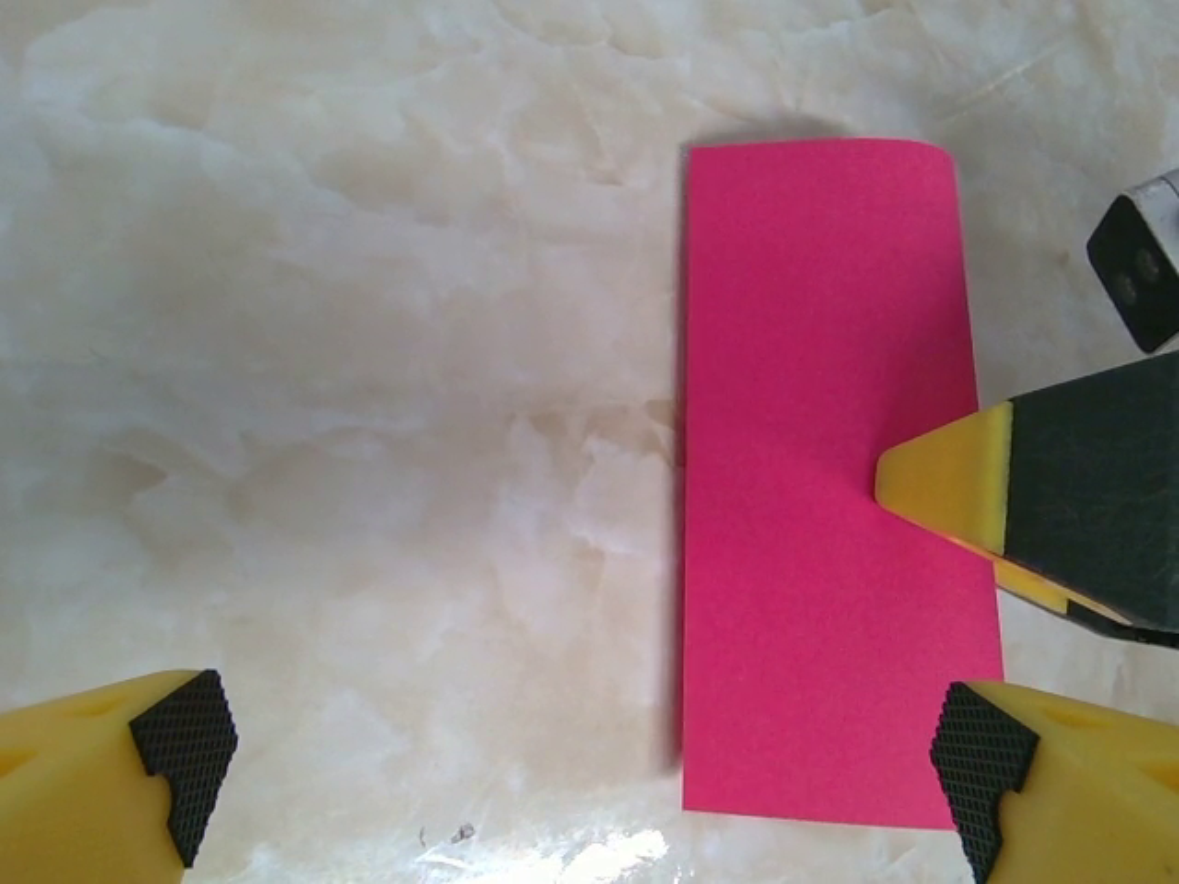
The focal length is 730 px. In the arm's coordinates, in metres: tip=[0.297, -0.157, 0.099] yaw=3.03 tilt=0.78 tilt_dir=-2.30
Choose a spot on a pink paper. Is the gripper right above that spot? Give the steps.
Pink paper: at (833, 617)
Spot straight below the gripper: (397, 645)
Gap right in the picture ≈ 0.113 m
Gap up in the picture ≈ 0.005 m
Picture right, in the arm's axes = (cos(yaw), sin(yaw)) = (cos(3.03), sin(3.03)) = (-0.994, 0.111)
Picture up, in the arm's axes = (-sin(yaw), cos(yaw)) = (-0.111, -0.994)
Move = gap right * picture right + gap up * picture up = 0.113 * (-0.994, 0.111) + 0.005 * (-0.111, -0.994) = (-0.113, 0.008) m
Target = tip + move = (0.297, -0.157) + (-0.113, 0.008) = (0.184, -0.149) m
Distance to move = sqrt((-0.113)^2 + 0.008^2) = 0.113 m
Lined up (within 0.02 m)? 0.113 >= 0.02, so no
